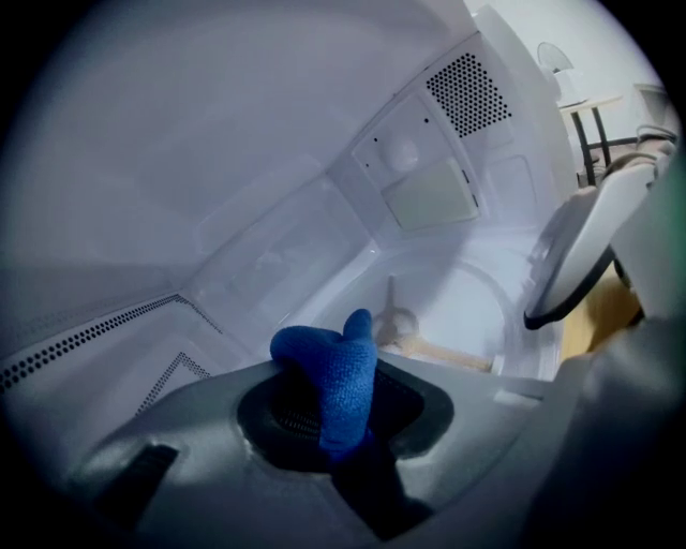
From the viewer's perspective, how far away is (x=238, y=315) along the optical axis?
0.203m

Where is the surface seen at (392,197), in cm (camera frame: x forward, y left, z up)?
(19.9, -6.6, 10.0)

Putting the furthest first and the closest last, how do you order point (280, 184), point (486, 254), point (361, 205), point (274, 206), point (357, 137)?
point (361, 205), point (274, 206), point (280, 184), point (357, 137), point (486, 254)

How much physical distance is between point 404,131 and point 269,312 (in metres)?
0.287

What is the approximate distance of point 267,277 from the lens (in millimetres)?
230

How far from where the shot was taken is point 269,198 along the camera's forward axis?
19.6 centimetres

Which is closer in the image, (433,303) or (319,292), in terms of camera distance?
(433,303)

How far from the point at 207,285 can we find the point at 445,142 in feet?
1.028

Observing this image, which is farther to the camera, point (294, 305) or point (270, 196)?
point (294, 305)

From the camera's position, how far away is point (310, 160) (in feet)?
0.596

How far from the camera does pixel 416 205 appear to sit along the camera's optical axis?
0.182 metres

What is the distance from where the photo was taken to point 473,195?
0.409 ft

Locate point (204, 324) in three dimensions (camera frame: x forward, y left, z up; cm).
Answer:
(16.1, 17.4, -6.5)

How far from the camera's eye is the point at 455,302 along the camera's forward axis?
128 millimetres

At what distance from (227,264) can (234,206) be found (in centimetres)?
8.2

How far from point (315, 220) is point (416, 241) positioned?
16.1 cm

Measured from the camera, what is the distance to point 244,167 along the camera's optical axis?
0.121m
